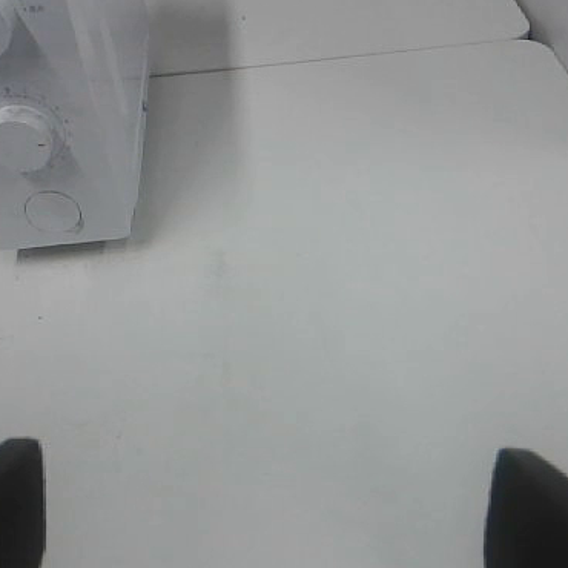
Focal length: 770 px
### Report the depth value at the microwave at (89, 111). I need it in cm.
44.7 cm

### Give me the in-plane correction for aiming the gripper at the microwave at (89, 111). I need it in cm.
left: 9.9 cm, up: 1.4 cm

